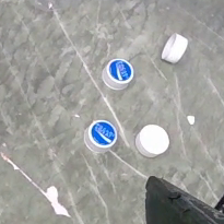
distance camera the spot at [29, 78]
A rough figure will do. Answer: 48 centimetres
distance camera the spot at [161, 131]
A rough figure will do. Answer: 49 centimetres
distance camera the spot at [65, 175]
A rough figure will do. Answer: 45 centimetres
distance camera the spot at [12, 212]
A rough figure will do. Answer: 42 centimetres
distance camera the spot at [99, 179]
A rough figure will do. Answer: 46 centimetres
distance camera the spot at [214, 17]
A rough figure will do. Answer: 60 centimetres
